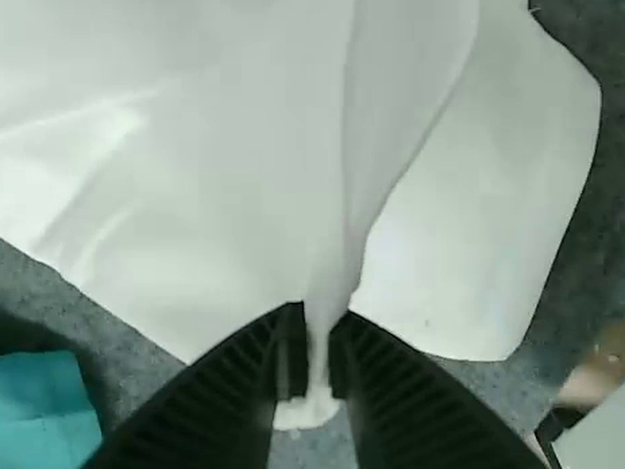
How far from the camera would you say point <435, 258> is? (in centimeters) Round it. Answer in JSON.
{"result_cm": 20}
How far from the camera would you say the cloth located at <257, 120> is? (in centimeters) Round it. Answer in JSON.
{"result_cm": 18}
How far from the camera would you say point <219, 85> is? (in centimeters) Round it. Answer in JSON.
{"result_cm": 18}
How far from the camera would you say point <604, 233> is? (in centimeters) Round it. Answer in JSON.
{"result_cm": 20}
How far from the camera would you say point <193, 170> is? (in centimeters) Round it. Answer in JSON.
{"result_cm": 19}
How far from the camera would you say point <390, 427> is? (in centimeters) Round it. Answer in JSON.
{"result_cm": 10}
